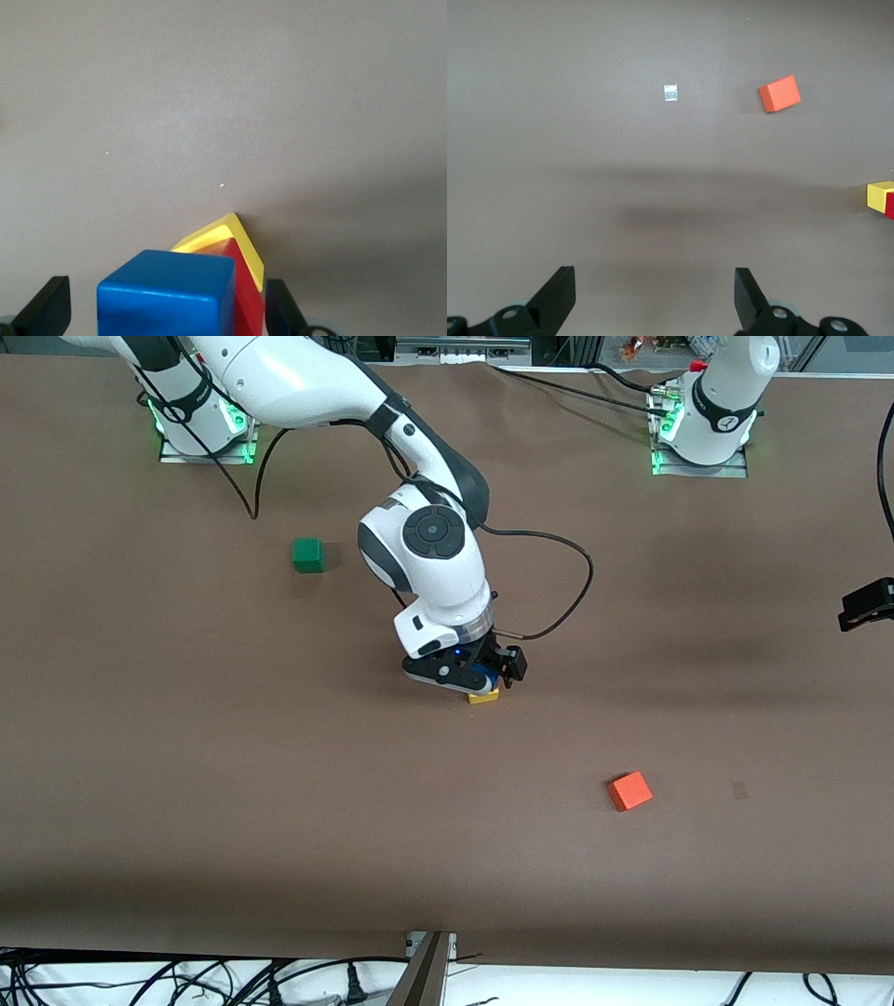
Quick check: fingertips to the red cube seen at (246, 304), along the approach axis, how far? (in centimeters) 0.6 cm
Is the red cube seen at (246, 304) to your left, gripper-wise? no
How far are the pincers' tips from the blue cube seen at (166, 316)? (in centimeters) 3.7 cm
